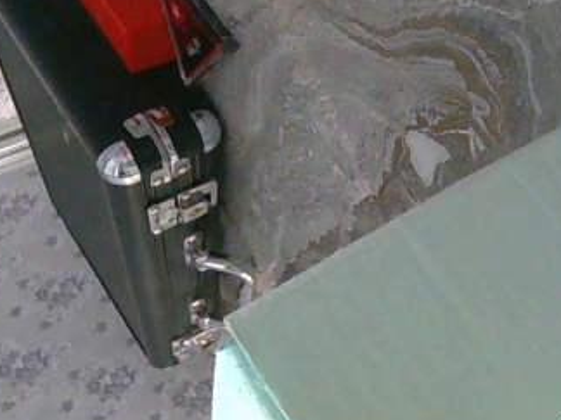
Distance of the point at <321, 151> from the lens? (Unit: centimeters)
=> It's roughly 28.3 centimeters from the lens.
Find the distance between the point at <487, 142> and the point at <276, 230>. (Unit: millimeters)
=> approx 199 millimeters
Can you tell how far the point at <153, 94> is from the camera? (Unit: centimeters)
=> 36.0 centimeters, roughly.
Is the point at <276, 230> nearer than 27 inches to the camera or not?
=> Yes.
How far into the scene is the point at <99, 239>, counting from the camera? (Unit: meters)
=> Somewhere near 0.486 meters.
